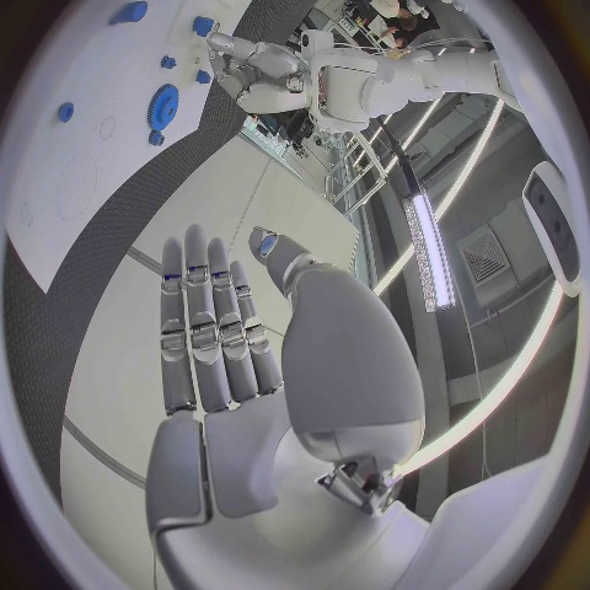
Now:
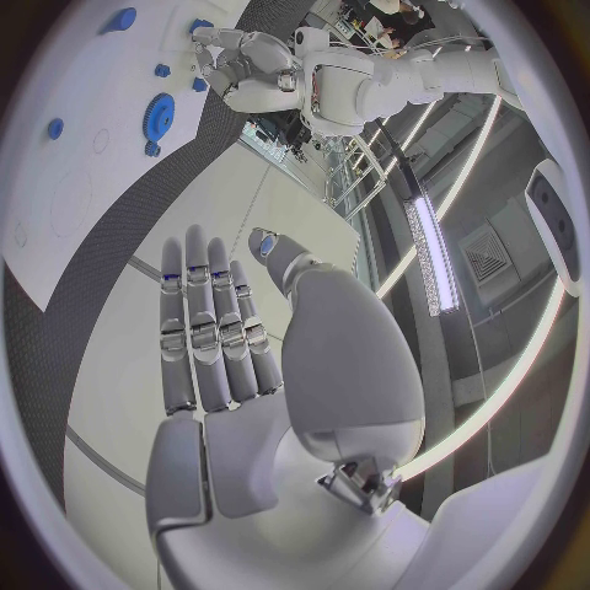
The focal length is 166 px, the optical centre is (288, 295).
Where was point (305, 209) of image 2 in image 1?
[305, 204]
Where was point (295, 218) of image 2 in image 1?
[295, 212]
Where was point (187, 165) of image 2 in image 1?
[189, 156]
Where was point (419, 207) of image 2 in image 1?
[418, 205]
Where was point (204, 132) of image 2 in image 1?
[206, 123]
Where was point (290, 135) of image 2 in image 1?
[291, 130]
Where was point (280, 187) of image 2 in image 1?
[281, 181]
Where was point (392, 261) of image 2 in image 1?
[391, 258]
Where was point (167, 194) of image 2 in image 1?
[169, 184]
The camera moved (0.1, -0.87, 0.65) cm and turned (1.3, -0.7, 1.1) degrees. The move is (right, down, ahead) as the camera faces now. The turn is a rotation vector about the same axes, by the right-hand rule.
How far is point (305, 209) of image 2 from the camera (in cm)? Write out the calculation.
Same point in image 1: (305, 204)
Lens distortion: too large to triangulate
Estimated depth ~ 130.7 cm
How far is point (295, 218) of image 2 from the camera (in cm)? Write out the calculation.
Same point in image 1: (295, 212)
Lens distortion: too large to triangulate
Estimated depth ~ 131.2 cm
